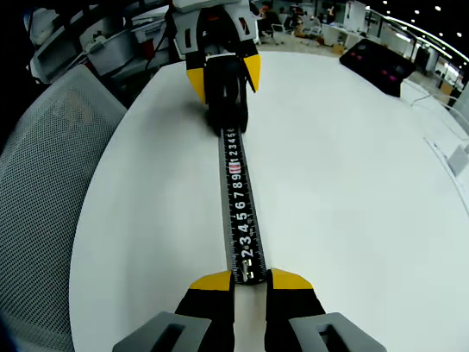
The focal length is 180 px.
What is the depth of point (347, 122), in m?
0.221
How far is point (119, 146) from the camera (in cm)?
21.6
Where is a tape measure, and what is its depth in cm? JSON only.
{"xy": [242, 235], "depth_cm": 13.2}
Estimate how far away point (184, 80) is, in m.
0.340
